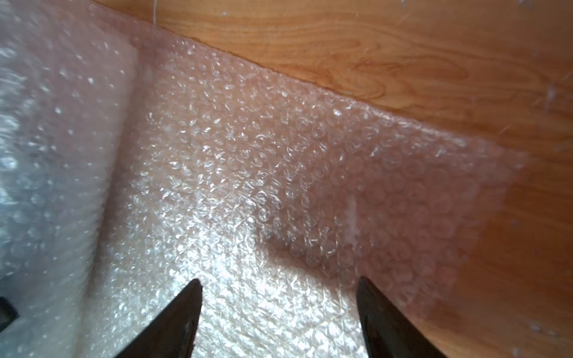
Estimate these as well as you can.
1. Check: pixel 352,236 nearer than 0.07 meters to camera? Format: JSON
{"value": false}
2. Which is nearer to the camera, would you say: pixel 363,310 or pixel 220,305? Format: JSON
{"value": "pixel 363,310"}
3. From the camera, how far is pixel 417,207 (m)? Format: JSON
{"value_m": 0.106}
4. Find the real distance, not the image one, between pixel 220,305 and pixel 363,310. (in m) Format: JSON
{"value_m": 0.096}
5. How far is pixel 280,177 from where the picture was taken (m)? Format: JSON
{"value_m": 0.126}
6. Let me know the depth of pixel 311,251. (in m) Format: JSON
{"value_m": 0.121}
